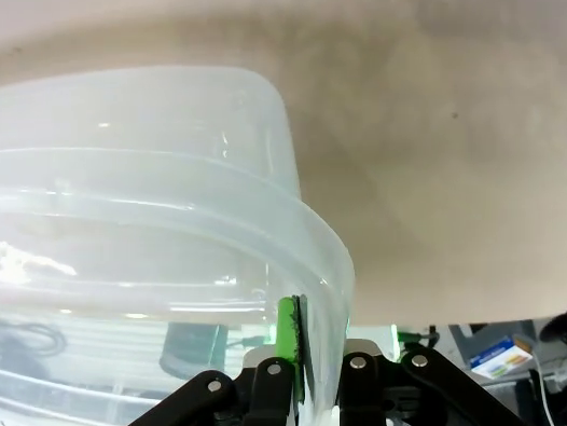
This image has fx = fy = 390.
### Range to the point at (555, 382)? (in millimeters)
2076

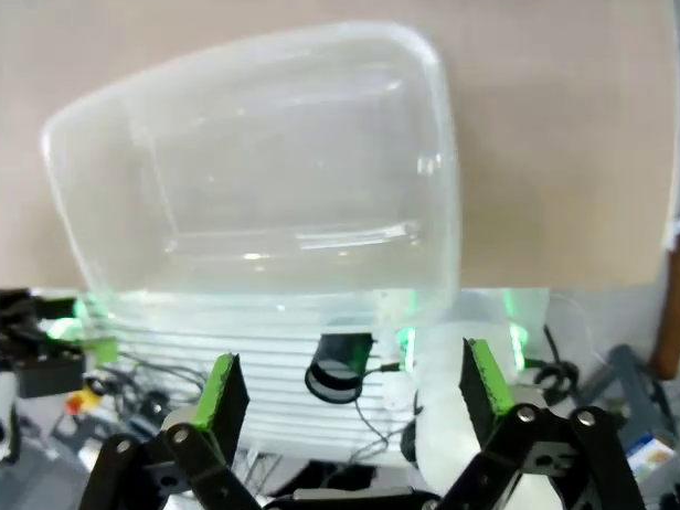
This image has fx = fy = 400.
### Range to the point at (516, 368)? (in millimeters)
444

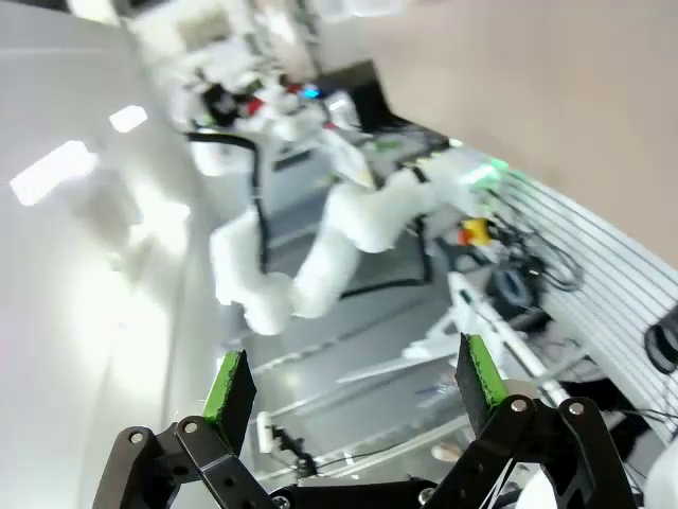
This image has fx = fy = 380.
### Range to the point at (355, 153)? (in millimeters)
2128

